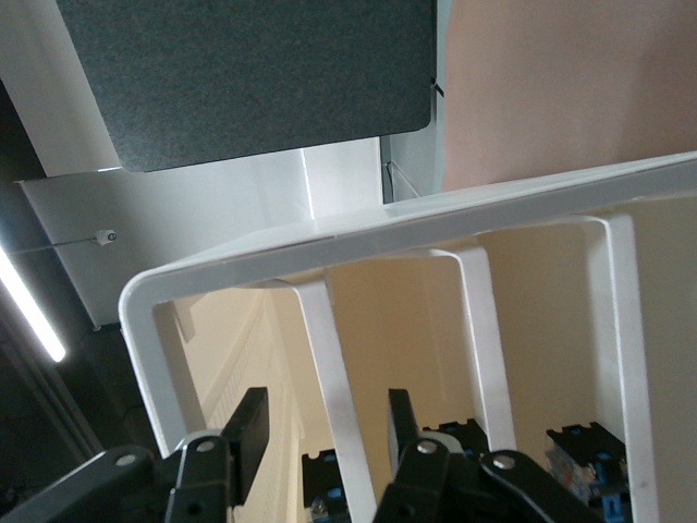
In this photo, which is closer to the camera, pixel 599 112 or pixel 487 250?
pixel 487 250

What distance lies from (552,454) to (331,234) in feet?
0.578

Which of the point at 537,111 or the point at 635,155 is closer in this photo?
the point at 635,155

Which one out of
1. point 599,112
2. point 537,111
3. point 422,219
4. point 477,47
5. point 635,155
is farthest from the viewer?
point 477,47

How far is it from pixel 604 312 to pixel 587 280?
0.017 m

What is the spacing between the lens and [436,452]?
0.373 ft

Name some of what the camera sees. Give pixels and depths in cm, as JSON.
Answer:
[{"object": "white strip", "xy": [328, 360], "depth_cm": 16.9}]

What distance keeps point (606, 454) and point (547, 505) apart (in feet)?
0.479

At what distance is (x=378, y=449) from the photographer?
20.9cm

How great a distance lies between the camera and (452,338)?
0.204 m

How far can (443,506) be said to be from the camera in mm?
94

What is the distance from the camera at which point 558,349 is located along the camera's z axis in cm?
22.2

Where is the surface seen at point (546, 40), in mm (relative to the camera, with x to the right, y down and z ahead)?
(163, -189, 352)

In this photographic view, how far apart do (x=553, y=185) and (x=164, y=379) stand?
0.553 ft

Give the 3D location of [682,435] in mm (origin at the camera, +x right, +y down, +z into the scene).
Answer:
(181, 93, 230)

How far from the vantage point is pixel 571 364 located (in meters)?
0.225

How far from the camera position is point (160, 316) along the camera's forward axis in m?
0.158

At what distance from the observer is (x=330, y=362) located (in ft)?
0.556
